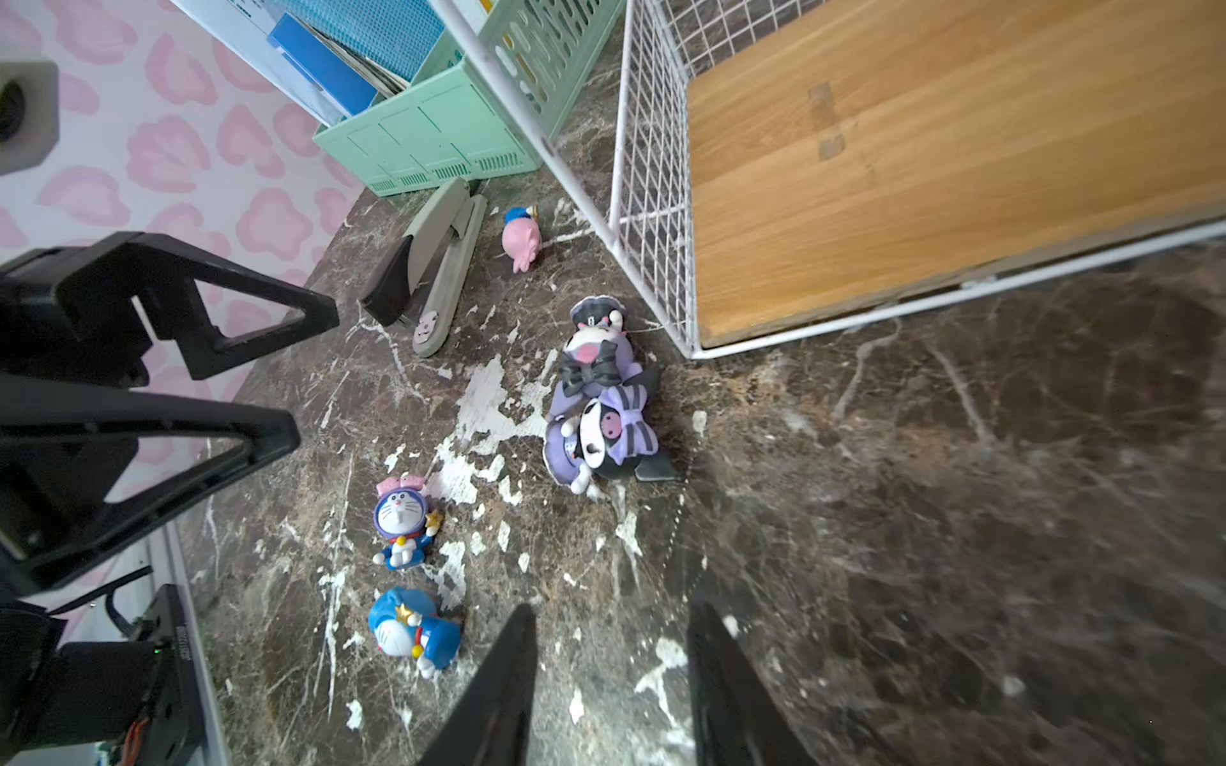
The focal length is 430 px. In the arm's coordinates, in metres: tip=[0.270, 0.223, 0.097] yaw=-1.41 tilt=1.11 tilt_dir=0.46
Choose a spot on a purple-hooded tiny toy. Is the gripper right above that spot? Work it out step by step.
Purple-hooded tiny toy: pixel (400, 521)
Spot straight below the gripper: (729, 648)
Gap right in the picture ≈ -0.177 m
Gap up in the picture ≈ 0.061 m
Picture right, in the arm's axes = (cos(yaw), sin(yaw)) = (cos(-1.41), sin(-1.41)) = (0.160, -0.987)
Picture up, in the arm's axes = (-sin(yaw), cos(yaw)) = (0.987, 0.160)
Move = gap right × picture right + gap up × picture up = -0.177 × (0.160, -0.987) + 0.061 × (0.987, 0.160) = (0.032, 0.184) m
New position = tip + move = (0.270, 0.223) + (0.032, 0.184) = (0.302, 0.407) m
Distance to move = √(0.032² + 0.184²) = 0.187 m
Lined up (within 0.02 m)? 0.187 ≥ 0.02, so no
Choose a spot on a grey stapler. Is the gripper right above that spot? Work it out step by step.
Grey stapler: pixel (456, 277)
Spot straight below the gripper: (729, 648)
Gap right in the picture ≈ -0.188 m
Gap up in the picture ≈ 0.251 m
Picture right, in the arm's axes = (cos(yaw), sin(yaw)) = (cos(-1.41), sin(-1.41)) = (0.160, -0.987)
Picture up, in the arm's axes = (-sin(yaw), cos(yaw)) = (0.987, 0.160)
Move = gap right × picture right + gap up × picture up = -0.188 × (0.160, -0.987) + 0.251 × (0.987, 0.160) = (0.218, 0.226) m
New position = tip + move = (0.270, 0.223) + (0.218, 0.226) = (0.488, 0.449) m
Distance to move = √(0.218² + 0.226²) = 0.314 m
Lined up (within 0.02 m)? 0.314 ≥ 0.02, so no
